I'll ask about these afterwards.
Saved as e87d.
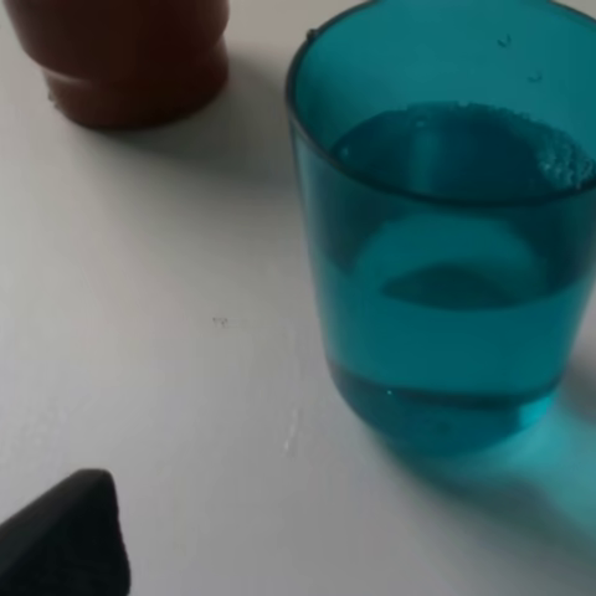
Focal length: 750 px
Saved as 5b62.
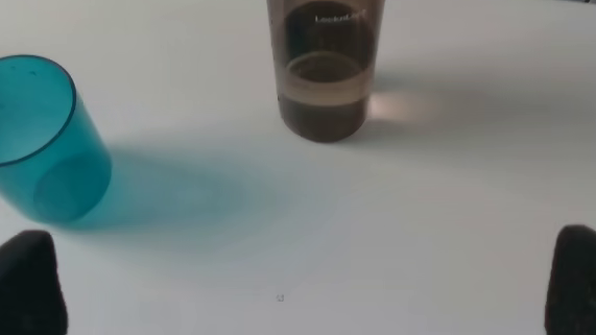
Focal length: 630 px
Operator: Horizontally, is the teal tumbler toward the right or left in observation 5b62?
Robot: Left.
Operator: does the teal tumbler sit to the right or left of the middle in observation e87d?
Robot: Right.
